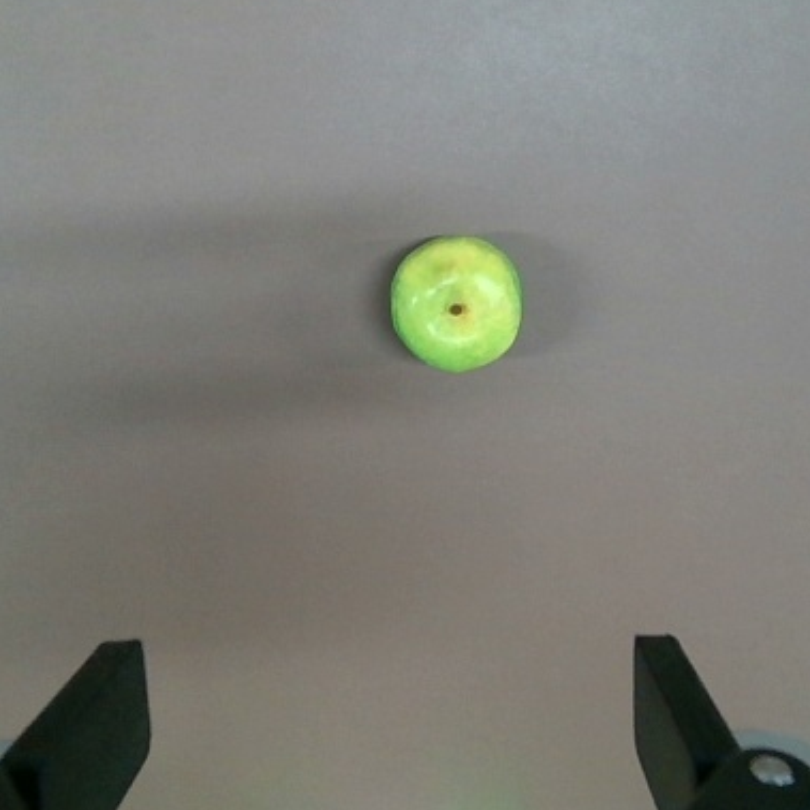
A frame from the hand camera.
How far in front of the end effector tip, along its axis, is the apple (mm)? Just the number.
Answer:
320
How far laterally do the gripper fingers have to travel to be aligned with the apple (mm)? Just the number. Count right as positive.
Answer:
20
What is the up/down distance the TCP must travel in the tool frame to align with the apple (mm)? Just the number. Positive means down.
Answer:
-61
